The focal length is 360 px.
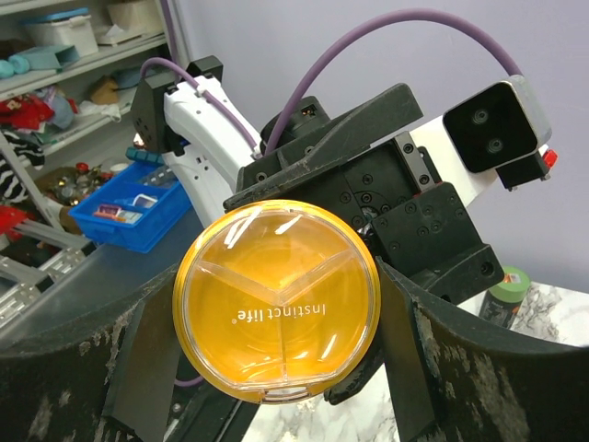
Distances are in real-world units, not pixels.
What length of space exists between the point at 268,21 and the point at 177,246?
50.4 centimetres

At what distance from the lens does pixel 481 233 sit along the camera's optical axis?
673 mm

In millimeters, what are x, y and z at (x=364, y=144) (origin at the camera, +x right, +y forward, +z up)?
(33, 176, 38)

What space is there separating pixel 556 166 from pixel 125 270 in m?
0.83

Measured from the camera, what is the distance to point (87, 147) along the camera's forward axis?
88.35 inches

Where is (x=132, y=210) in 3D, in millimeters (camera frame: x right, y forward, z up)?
(-395, 862, 30)

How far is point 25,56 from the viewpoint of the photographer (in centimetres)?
177.1

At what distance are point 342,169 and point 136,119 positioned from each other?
335 millimetres

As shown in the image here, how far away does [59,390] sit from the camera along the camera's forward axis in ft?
0.21

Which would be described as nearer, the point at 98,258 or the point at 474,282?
the point at 474,282

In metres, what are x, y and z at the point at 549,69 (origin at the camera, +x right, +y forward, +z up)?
(0.344, 0.485, 0.208)

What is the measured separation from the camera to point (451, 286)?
18.2 centimetres

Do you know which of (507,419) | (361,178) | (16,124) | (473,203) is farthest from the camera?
(16,124)

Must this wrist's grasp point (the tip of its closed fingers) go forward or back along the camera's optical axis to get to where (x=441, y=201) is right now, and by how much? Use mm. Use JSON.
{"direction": "forward", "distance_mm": 50}

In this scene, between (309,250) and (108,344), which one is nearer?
(108,344)

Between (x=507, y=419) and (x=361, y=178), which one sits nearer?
(x=507, y=419)

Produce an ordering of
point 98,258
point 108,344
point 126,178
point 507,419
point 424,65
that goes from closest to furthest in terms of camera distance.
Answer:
point 507,419
point 108,344
point 424,65
point 98,258
point 126,178

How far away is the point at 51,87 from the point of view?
1809mm

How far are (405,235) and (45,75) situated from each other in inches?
85.96

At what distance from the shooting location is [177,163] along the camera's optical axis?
18.02 inches

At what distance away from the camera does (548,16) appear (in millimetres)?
454

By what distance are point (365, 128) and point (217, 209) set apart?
1.124ft

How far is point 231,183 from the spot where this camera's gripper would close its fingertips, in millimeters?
251

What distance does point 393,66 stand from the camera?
0.57 meters

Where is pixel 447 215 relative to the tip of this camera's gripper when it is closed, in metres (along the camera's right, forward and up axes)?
(0.090, 0.050, 0.024)

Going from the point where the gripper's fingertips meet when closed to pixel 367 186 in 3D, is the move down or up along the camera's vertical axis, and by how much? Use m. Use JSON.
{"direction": "up", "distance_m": 0.041}

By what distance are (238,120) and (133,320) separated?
0.31m
